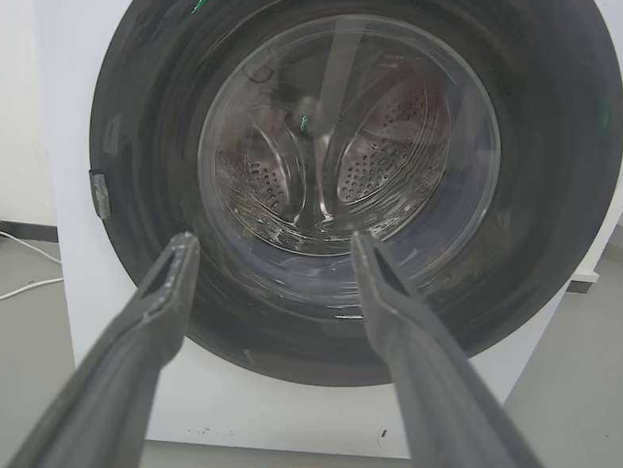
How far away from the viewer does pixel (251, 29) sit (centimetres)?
Around 32.9cm.
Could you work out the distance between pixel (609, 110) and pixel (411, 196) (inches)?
Roughly 7.9in in a straight line.
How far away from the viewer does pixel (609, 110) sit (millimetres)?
342mm or so.
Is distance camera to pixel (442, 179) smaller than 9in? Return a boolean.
false
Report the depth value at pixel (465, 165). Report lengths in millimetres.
The camera is 422mm from pixel (465, 165).
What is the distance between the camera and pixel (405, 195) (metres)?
Around 0.476m.
